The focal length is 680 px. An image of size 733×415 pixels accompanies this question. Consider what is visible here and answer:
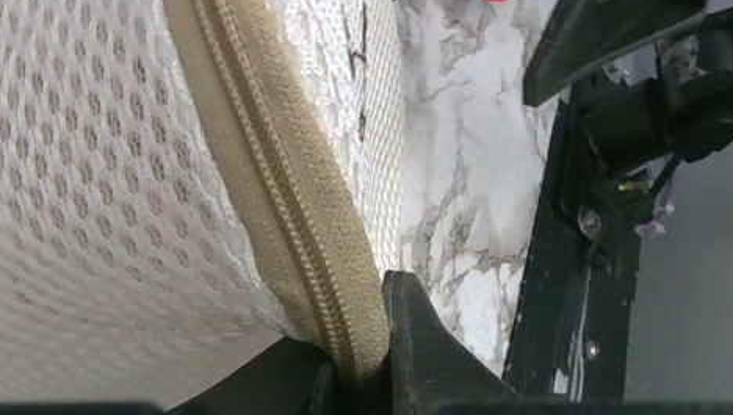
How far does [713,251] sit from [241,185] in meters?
0.691

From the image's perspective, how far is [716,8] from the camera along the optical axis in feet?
2.458

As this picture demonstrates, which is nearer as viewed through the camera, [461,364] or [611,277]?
[461,364]

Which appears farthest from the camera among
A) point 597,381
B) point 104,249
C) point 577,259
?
point 577,259

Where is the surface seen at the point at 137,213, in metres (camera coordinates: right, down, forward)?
(-0.037, 0.001, 0.112)

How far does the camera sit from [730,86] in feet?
1.425

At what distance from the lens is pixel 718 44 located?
447mm

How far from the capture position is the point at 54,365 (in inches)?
5.45

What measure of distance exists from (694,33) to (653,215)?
18.8 cm

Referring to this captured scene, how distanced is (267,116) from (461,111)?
376 mm

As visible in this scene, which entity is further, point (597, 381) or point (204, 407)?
point (597, 381)

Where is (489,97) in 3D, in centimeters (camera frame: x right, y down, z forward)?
(8.8, -7.8, 47.8)

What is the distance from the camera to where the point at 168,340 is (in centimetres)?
12.6

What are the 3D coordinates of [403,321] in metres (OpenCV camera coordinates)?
(0.006, 0.018, 0.109)

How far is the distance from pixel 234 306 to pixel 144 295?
0.061ft

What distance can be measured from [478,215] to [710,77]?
0.187 meters

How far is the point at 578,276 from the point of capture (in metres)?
0.487

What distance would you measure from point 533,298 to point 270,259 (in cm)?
37.4

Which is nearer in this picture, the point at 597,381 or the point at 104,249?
the point at 104,249

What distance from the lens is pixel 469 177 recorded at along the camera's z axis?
0.438m

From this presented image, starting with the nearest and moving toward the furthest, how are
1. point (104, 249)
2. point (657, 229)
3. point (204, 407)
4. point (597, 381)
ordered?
1. point (204, 407)
2. point (104, 249)
3. point (597, 381)
4. point (657, 229)

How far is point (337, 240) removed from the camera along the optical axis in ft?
0.314

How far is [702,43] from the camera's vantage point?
45.5cm
